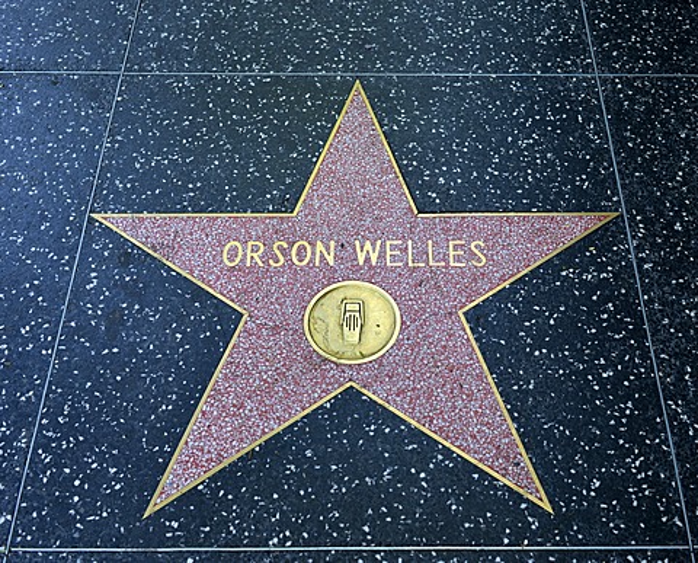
1. Report the longest visible dimension of the 'orson welles' lettering.
A) 0.30 m
B) 0.44 m
B)
2. Is the gold medallion small enough across to fit a 0.36 m opening?
A) Yes
B) No
A)
3. What is the distance between the camera and the gold medallion?
A) 3.02 m
B) 1.68 m
C) 5.44 m
D) 0.93 m
B)
4. Please, the length of the terrazzo star at pixel [352, 310]?
A) 3.37 m
B) 1.33 m
C) 0.84 m
D) 2.12 m
C)
